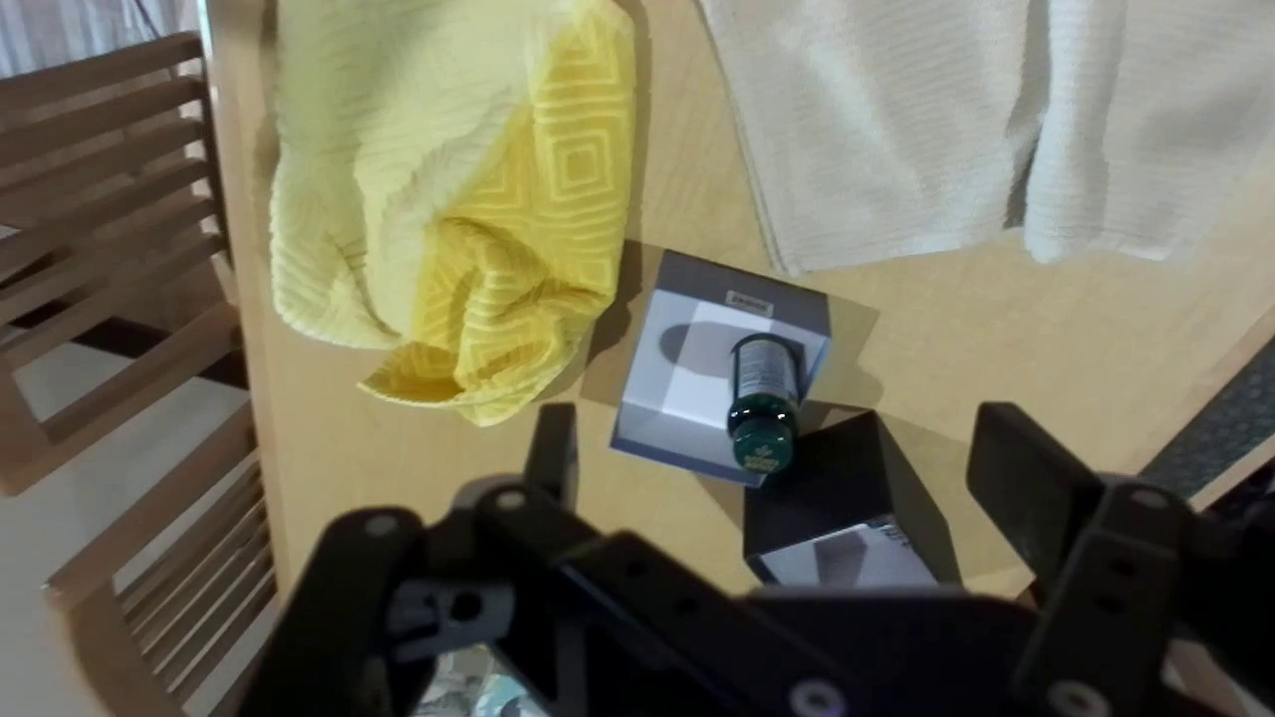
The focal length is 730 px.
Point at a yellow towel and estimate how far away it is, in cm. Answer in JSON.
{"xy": [458, 203], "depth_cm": 49.9}
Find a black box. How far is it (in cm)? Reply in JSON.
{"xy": [842, 498], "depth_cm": 53.6}
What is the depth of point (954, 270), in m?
0.502
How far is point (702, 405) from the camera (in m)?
0.598
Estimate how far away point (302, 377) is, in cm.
66.2
